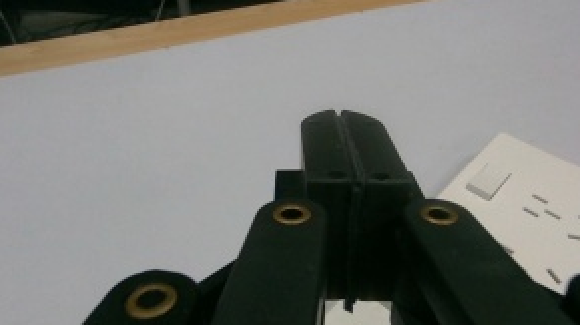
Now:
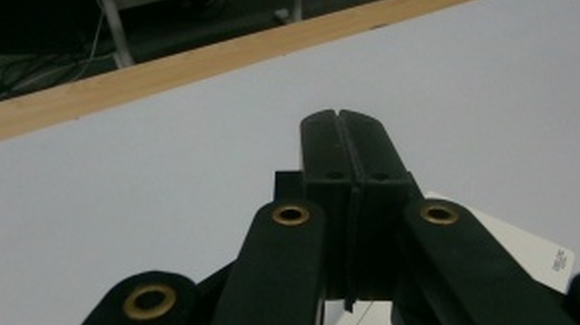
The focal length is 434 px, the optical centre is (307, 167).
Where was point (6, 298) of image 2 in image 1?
[109, 181]
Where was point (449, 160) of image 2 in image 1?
[518, 115]
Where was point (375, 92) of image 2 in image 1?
[447, 51]
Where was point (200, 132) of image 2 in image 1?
[279, 70]
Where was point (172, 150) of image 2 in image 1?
[253, 82]
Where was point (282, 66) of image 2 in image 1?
[357, 22]
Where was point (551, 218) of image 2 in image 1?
out of view
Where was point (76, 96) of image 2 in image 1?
[164, 32]
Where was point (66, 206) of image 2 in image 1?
[159, 117]
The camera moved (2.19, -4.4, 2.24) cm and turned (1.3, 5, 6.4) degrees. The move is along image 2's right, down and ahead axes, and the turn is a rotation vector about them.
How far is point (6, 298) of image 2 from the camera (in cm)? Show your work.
In image 1: (109, 181)
Lens distortion: small
With the camera's turn undone = (109, 181) rotated by (-1.3, -5, -6.4) degrees = (64, 217)
Parallax in y = 217 − 298 = -81 px
Pixels from centre = 217 − 167 = 50 px
Depth = (focal length × move down − pixels from centre × move ahead) / parallax = (434 × (-4.4) − 50 × 2.24) / (-81) = (-1909.6 − 112) / (-81) = -2021.6 / (-81) = 25.0 cm
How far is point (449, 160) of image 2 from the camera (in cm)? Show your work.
In image 1: (518, 115)
Lens distortion: small
With the camera's turn undone = (518, 115) rotated by (-1.3, -5, -6.4) degrees = (466, 106)
Parallax in y = 106 − 160 = -54 px
Pixels from centre = 106 − 167 = -61 px
Depth = (focal length × move down − pixels from centre × move ahead) / parallax = (434 × (-4.4) − (-61) × 2.24) / (-54) = (-1909.6 − (-136.64)) / (-54) = -1772.96 / (-54) = 32.8 cm
